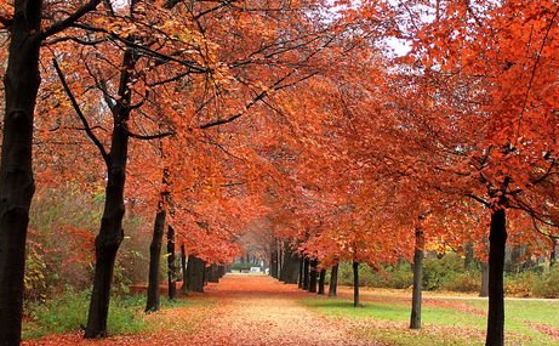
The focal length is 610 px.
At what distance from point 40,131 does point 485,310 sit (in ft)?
64.9

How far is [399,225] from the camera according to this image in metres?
11.8

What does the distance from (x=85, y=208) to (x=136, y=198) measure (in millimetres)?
1718

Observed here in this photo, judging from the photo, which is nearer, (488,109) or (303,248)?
(488,109)

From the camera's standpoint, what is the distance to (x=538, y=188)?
988cm

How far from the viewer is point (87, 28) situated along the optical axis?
7.72m

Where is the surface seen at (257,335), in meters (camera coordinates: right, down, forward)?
(-0.47, 3.80, 14.66)

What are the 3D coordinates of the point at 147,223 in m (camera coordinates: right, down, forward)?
(-5.71, 2.23, 28.14)

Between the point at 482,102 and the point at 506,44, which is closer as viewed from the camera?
the point at 506,44

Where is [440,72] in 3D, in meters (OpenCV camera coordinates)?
(2.92, -1.82, 10.80)

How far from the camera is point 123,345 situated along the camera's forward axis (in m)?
12.1

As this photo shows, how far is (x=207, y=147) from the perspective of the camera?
1175cm

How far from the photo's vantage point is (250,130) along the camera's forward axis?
1571 cm

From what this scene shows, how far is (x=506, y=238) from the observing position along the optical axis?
1190 cm

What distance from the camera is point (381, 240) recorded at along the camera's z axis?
17.0 meters

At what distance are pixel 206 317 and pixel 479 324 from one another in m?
8.74

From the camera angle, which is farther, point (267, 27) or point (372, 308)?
point (372, 308)

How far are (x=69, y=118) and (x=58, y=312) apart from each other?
19.0 feet

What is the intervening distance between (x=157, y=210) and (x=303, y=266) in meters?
20.3

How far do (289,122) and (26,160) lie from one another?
3.90 meters

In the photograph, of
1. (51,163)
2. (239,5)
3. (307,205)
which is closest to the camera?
(239,5)

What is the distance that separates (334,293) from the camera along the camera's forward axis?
3079cm

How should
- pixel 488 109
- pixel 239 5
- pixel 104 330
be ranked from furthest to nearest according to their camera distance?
pixel 104 330, pixel 239 5, pixel 488 109
